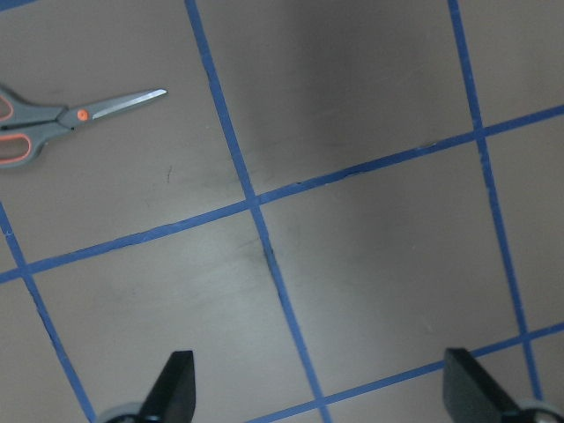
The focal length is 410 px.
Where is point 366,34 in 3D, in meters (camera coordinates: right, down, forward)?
(0.077, -0.169, 0.391)

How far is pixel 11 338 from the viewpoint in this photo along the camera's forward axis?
16.66 inches

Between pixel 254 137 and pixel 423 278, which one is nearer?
pixel 254 137

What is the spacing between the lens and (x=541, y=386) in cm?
46.9

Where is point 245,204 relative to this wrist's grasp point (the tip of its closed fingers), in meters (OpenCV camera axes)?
(-0.053, -0.064, 0.253)

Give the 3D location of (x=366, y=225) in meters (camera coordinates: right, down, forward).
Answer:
(0.083, 0.015, 0.424)

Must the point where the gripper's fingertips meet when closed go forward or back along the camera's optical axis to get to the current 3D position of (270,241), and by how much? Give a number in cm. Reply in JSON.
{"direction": "forward", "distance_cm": 26.1}

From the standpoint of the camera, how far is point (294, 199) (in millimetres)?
415

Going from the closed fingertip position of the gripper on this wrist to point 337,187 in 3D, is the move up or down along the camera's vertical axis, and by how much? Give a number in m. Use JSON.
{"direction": "up", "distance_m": 0.082}

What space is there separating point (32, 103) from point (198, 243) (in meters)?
0.206

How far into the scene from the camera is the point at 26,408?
0.438m

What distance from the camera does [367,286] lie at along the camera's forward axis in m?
0.436

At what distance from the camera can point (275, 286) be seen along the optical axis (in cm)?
43.0

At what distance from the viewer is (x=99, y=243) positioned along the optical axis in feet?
1.350

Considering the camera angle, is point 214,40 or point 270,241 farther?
point 270,241

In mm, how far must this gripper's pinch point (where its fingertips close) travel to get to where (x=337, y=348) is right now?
303

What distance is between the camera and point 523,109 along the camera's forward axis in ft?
1.353

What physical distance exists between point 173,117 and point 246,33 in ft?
0.349

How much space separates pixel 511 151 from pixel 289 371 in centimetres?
33.1

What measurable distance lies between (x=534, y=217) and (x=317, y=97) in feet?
0.866

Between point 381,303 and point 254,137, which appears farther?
point 381,303

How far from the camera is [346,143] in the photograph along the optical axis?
0.408 metres

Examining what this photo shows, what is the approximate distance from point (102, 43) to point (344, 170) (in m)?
0.259

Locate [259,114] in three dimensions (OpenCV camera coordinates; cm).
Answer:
(-2.6, -9.5, 39.9)

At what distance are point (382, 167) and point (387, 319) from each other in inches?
6.49
